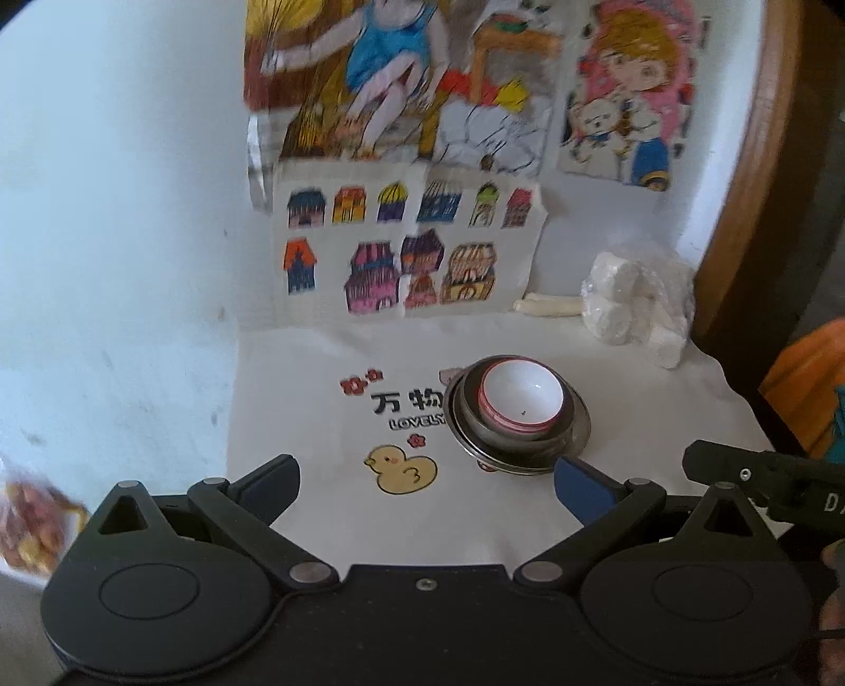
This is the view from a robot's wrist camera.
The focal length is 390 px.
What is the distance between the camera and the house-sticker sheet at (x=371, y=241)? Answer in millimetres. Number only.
492
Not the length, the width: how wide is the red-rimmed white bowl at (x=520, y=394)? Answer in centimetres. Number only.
9
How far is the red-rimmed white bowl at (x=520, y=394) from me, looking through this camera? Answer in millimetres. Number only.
412
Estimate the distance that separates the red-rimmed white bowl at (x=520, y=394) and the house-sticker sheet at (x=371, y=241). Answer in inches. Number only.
11
